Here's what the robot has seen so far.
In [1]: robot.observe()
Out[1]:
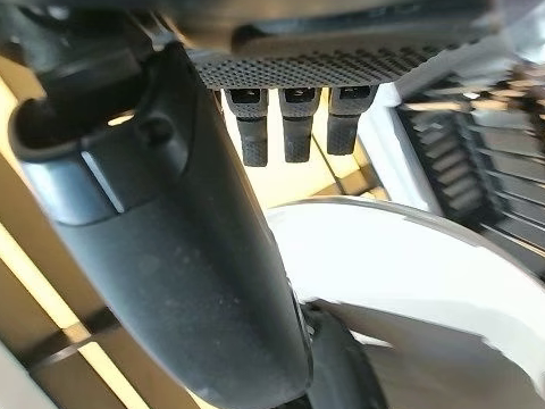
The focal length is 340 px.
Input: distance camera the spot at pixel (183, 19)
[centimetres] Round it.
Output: 5cm
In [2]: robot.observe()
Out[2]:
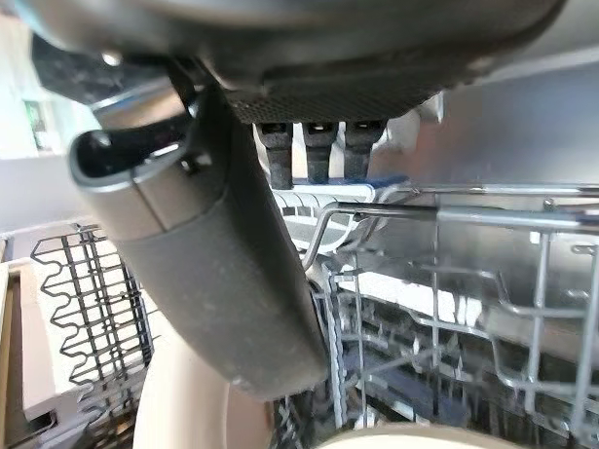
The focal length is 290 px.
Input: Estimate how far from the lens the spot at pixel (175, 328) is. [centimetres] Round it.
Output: 7cm
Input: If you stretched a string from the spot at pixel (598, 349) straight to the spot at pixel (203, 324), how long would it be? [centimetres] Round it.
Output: 24cm
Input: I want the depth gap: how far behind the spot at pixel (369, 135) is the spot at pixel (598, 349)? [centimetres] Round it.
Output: 5cm
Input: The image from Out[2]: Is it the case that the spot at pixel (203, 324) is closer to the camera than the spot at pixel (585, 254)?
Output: Yes
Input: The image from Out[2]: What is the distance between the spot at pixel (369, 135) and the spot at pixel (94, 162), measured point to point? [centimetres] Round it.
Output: 10cm
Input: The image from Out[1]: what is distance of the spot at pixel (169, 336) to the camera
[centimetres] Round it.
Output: 7cm
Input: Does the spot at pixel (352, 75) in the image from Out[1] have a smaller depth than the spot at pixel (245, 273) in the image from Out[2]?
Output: No
